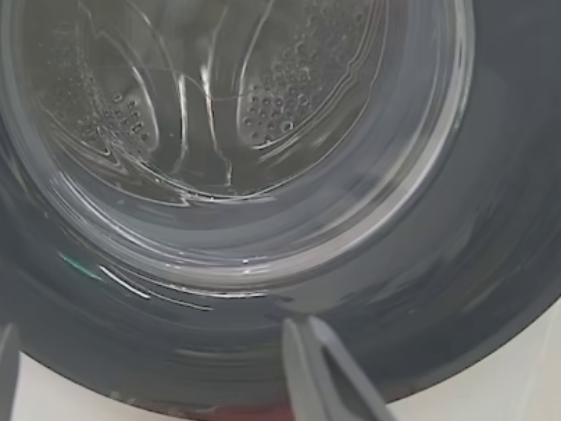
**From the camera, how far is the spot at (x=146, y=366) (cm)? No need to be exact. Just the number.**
46

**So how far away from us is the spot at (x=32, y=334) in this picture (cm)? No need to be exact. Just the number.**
45

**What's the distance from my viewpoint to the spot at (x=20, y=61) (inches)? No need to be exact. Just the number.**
17

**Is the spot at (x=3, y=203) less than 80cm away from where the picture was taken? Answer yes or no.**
Yes

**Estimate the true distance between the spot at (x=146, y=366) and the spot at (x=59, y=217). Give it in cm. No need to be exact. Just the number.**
12

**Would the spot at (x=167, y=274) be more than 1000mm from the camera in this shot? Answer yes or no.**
No

